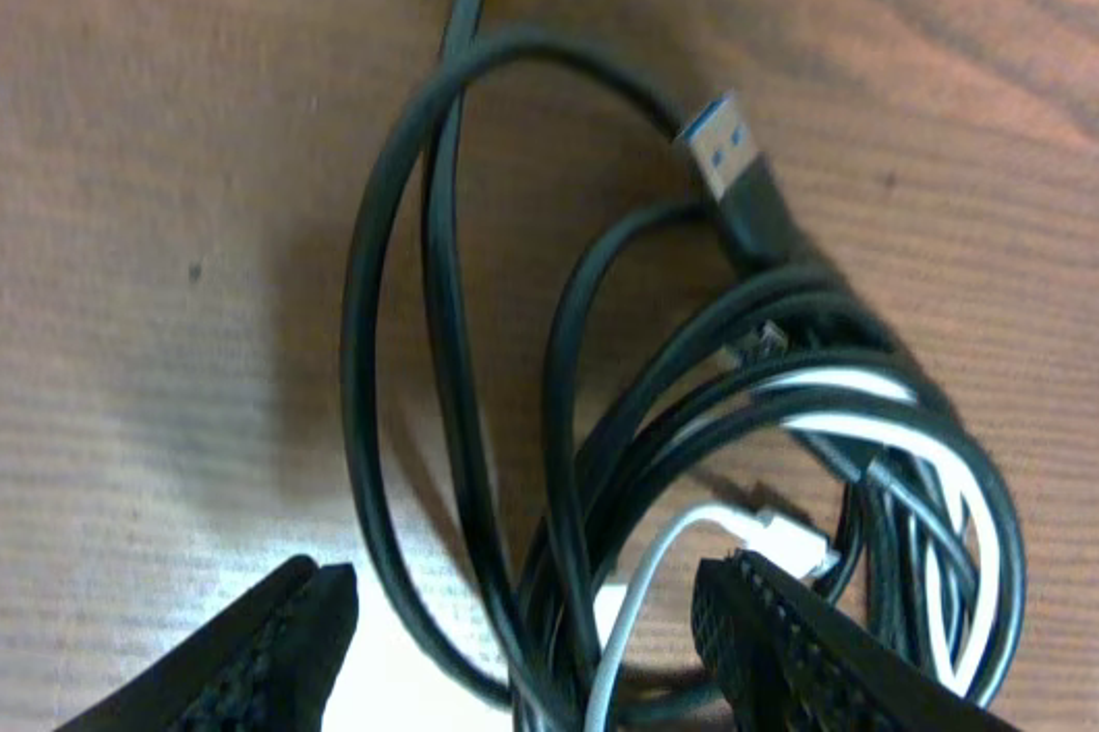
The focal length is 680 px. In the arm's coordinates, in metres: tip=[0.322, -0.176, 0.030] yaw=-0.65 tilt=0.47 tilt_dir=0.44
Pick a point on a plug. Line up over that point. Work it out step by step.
Plug: pixel (737, 160)
Where the gripper would land: (481, 532)
Error right in the picture ≈ 0.048 m
Error up in the picture ≈ 0.071 m
Picture right, in the arm's axes = (cos(yaw), sin(yaw)) = (cos(-0.65), sin(-0.65)) = (0.796, -0.605)
Picture up, in the arm's axes = (-sin(yaw), cos(yaw)) = (0.605, 0.796)
Move = error right × picture right + error up × picture up = 0.048 × (0.796, -0.605) + 0.071 × (0.605, 0.796) = (0.081, 0.027) m
Target = tip + move = (0.322, -0.176) + (0.081, 0.027) = (0.403, -0.149) m
Distance to move = √(0.081² + 0.027²) = 0.085 m
Lined up before the move (within 0.02 m)? 0.085 ≥ 0.02, so no
